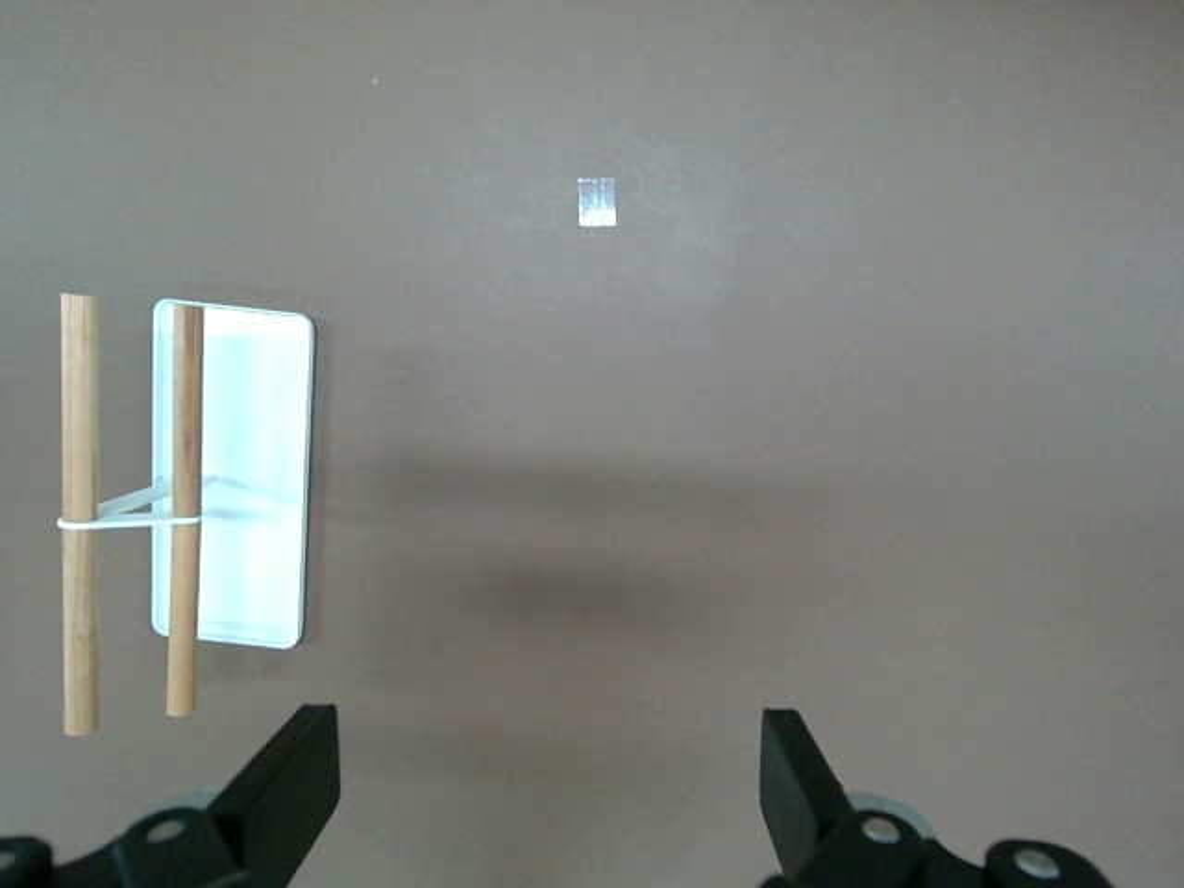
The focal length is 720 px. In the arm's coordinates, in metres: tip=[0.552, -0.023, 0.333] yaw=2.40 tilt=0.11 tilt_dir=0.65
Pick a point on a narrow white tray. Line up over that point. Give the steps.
Narrow white tray: at (256, 398)
Spot straight below the gripper: (592, 445)
Gap right in the image: about -0.230 m
Gap up in the image: about 0.038 m
Image right, in the arm's axes = (cos(yaw), sin(yaw)) = (cos(2.40), sin(2.40)) = (-0.737, 0.675)
Image up, in the arm's axes = (-sin(yaw), cos(yaw)) = (-0.675, -0.737)
Move = gap right * image right + gap up * image up = -0.230 * (-0.737, 0.675) + 0.038 * (-0.675, -0.737) = (0.144, -0.183) m
New position = tip + move = (0.552, -0.023) + (0.144, -0.183) = (0.696, -0.206) m
Distance to move = sqrt(0.144^2 + (-0.183)^2) = 0.233 m
Lined up already (within 0.02 m)? 0.233 >= 0.02, so no
